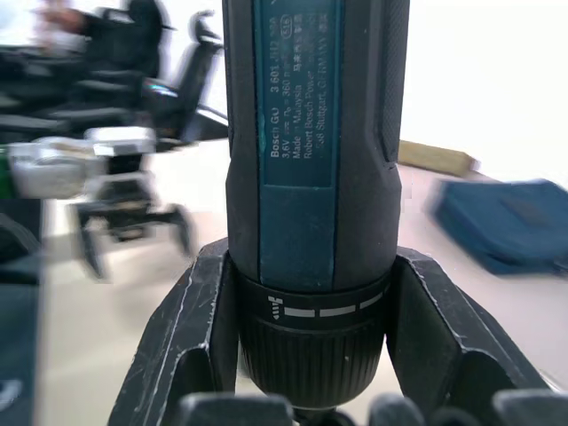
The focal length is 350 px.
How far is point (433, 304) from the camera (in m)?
0.064
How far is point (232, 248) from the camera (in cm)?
7.3
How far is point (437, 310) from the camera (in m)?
0.063
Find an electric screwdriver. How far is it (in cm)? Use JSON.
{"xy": [314, 182], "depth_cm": 6.3}
